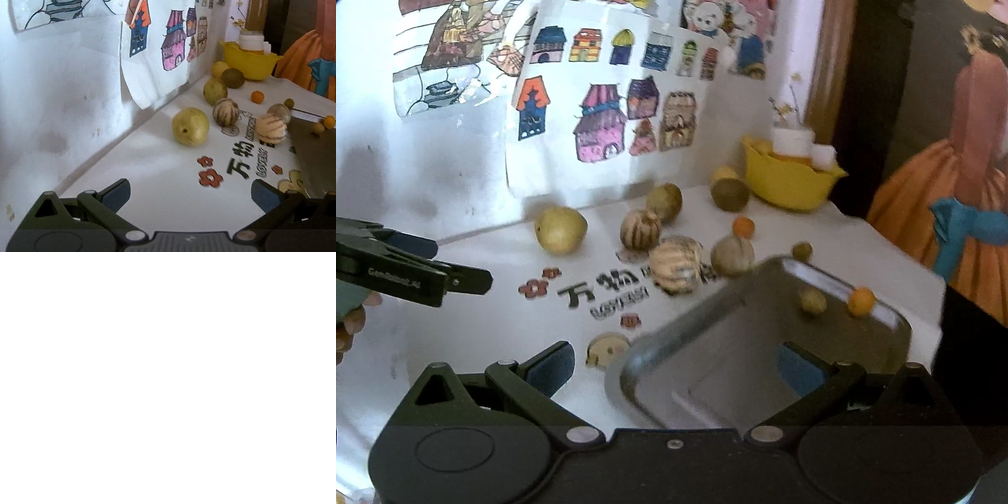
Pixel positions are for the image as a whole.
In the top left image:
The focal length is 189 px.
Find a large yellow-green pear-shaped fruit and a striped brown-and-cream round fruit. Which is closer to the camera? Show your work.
Large yellow-green pear-shaped fruit: at (190, 130), depth ≈ 24.4 cm
Striped brown-and-cream round fruit: at (225, 111), depth ≈ 31.4 cm
Compare the depths: 24.4 < 31.4
Answer: large yellow-green pear-shaped fruit
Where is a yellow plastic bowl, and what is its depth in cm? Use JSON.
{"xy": [250, 65], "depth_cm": 52.1}
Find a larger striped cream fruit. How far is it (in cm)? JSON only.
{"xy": [271, 128], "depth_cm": 27.8}
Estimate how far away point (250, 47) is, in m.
0.524
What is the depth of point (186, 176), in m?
0.226
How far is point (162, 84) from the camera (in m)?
0.299
